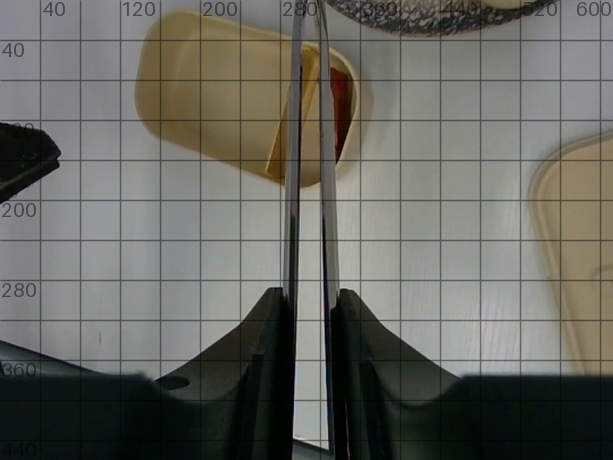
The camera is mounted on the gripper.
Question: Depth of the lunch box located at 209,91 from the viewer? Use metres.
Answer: 0.379

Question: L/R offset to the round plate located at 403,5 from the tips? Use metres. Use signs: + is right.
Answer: 0.063

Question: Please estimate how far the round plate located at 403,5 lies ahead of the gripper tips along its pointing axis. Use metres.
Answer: 0.240

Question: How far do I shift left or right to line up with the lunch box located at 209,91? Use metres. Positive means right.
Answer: -0.089

